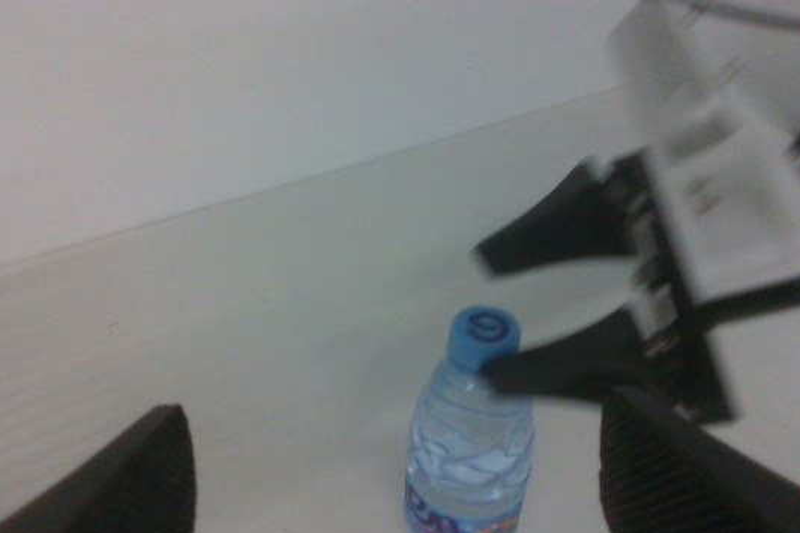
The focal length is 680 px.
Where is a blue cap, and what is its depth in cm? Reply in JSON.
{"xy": [484, 331], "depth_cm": 30.0}
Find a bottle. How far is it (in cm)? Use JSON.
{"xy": [470, 427], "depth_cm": 31.7}
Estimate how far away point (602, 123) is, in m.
0.790
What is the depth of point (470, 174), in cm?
71.6
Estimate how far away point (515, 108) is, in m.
0.786
